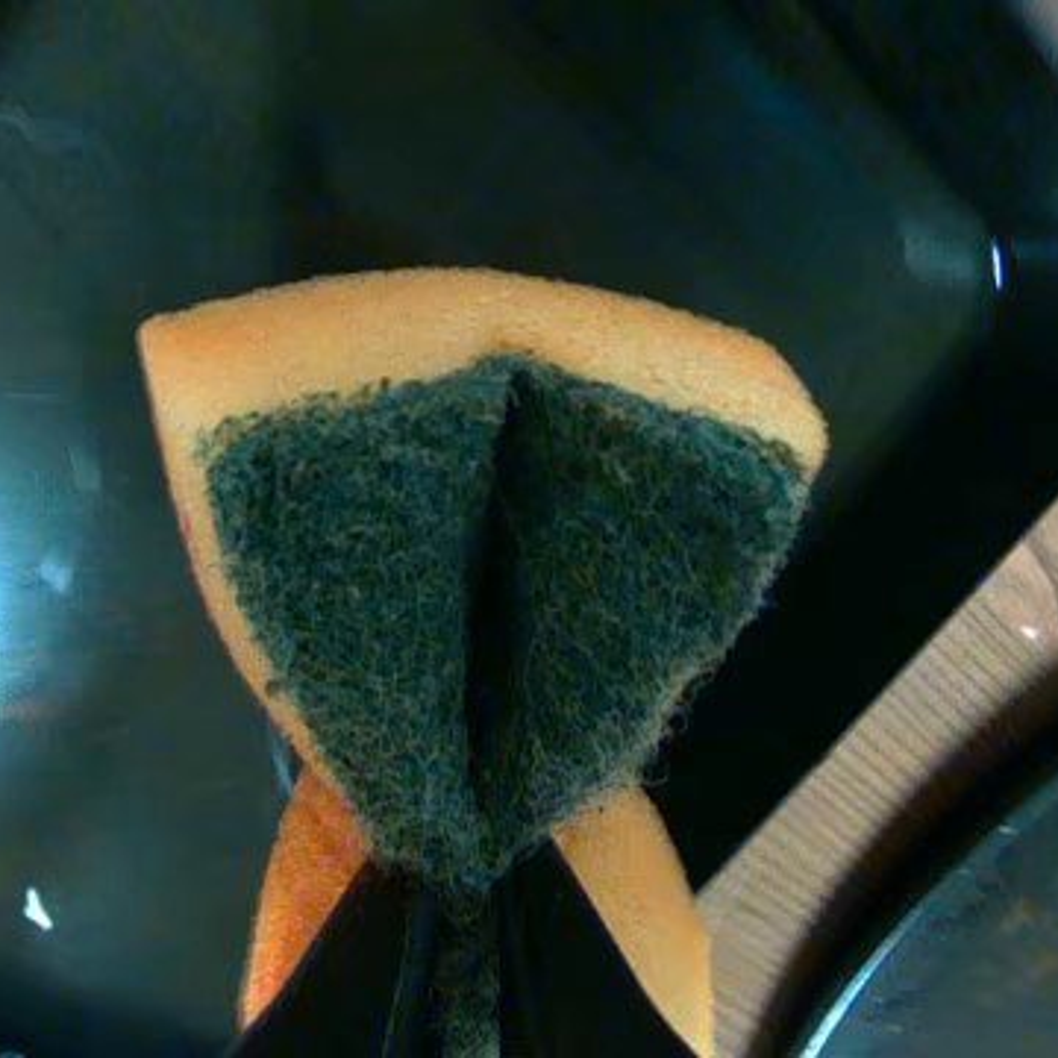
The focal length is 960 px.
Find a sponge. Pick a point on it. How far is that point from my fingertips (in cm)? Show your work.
Where the fingertips would meet: at (455, 868), depth ≈ 9.5 cm
Sponge: at (495, 456), depth ≈ 7.4 cm
Forward = object depth - fingertip depth = 7.4 - 9.5 = -2.1 cm
Right of the fingertips ≈ 0.3 cm
Down from the fingertips ≈ -3.9 cm
Straight-line distance = sqrt(forward^2 + right^2 + down^2) = sqrt((-2.1)^2 + 0.3^2 + (-3.9)^2) = 4.4 cm
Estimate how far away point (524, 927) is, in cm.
7.0
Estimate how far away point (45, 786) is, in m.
0.19
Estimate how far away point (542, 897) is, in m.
0.07
